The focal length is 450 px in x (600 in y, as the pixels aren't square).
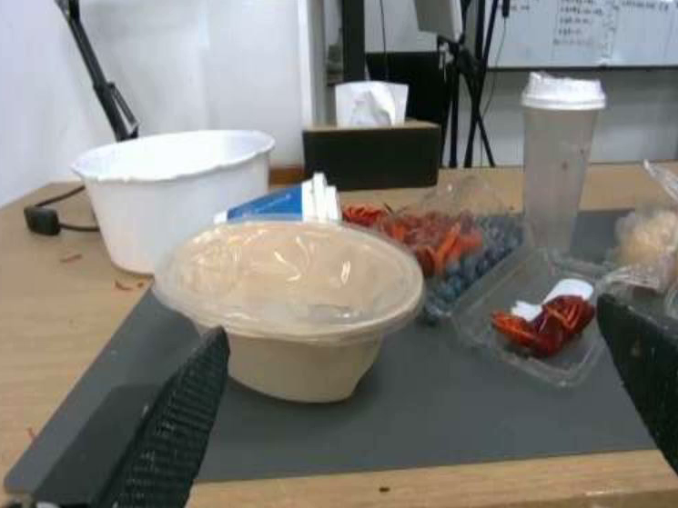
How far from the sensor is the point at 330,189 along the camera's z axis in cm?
44.7

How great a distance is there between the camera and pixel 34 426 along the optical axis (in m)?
0.327

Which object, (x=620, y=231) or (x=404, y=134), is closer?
(x=620, y=231)

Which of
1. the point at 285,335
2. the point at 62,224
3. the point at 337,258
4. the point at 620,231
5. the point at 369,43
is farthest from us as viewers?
the point at 369,43

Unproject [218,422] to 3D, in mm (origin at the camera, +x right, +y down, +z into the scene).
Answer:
(-84, 89, 313)

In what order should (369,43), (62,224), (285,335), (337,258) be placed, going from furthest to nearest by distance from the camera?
(369,43)
(62,224)
(337,258)
(285,335)

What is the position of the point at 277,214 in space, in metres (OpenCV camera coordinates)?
(-0.059, -0.029, 0.439)

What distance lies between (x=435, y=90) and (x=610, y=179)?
2.002 meters

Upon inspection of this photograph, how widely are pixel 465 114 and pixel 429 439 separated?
2.634 meters

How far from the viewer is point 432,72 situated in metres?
2.641

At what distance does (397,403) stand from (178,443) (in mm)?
241

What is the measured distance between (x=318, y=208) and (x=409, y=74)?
8.174ft

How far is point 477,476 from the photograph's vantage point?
256 mm

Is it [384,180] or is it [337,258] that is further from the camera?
[384,180]

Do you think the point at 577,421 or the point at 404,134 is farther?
the point at 404,134

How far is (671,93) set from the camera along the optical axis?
9.215 ft

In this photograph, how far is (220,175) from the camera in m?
0.489

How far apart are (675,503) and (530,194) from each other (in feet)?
1.055

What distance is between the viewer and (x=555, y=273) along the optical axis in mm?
466

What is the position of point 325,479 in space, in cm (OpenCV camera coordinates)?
(-0.8, 10.2, 26.3)

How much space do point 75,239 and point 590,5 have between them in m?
2.743

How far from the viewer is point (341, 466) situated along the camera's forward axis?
270 mm

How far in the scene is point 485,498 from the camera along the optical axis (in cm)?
24.3
